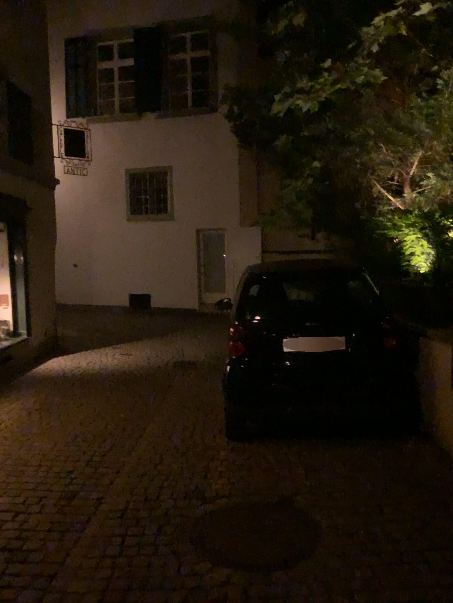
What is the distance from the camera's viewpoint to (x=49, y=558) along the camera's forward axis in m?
2.69

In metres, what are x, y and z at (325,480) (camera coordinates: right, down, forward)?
(0.69, 1.28, 3.45)

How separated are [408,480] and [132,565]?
1.89m

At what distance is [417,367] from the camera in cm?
448

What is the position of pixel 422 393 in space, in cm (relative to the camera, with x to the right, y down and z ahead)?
(170, 85, 434)

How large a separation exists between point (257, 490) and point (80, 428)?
2.05 m

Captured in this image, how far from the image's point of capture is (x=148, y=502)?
3.28 m

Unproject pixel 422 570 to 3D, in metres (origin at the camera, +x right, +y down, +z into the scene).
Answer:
(0.96, 1.34, 2.44)

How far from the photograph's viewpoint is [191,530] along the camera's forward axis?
2918 mm

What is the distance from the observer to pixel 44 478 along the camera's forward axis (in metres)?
3.67

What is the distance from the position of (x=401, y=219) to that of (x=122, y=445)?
3.16 m

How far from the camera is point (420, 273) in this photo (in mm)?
4570

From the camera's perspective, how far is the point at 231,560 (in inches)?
103

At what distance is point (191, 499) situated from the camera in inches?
130

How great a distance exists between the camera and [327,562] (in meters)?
2.55
